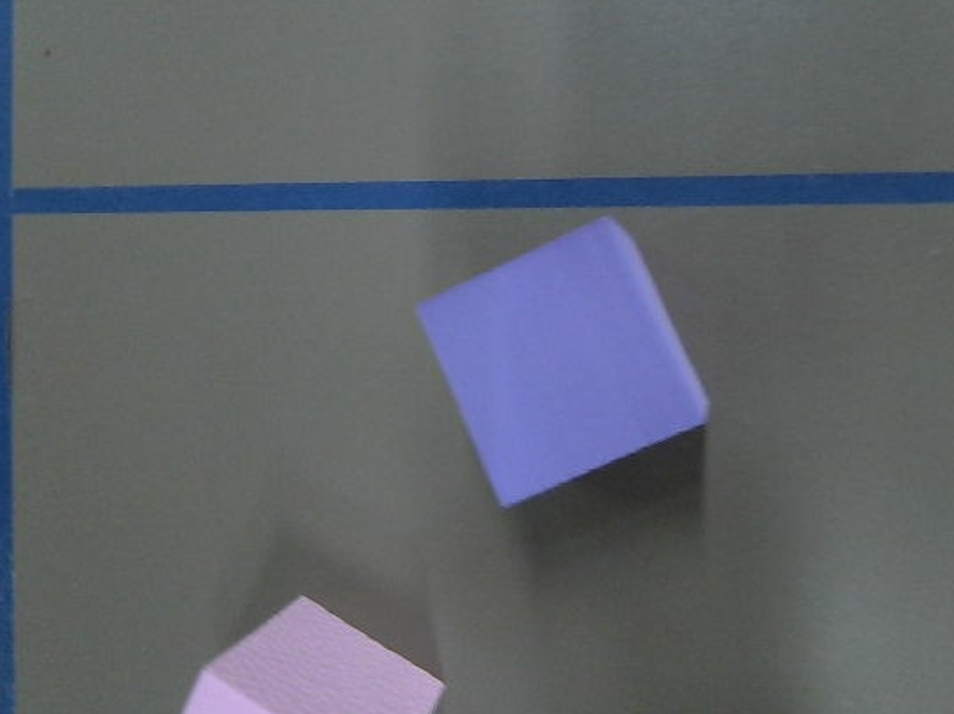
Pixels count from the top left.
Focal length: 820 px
camera to the purple block at (565, 366) distance pls
Give it in meters. Number only.
0.223
Tell me if the purple block at (565, 366) is wider than 0.1 m.
No
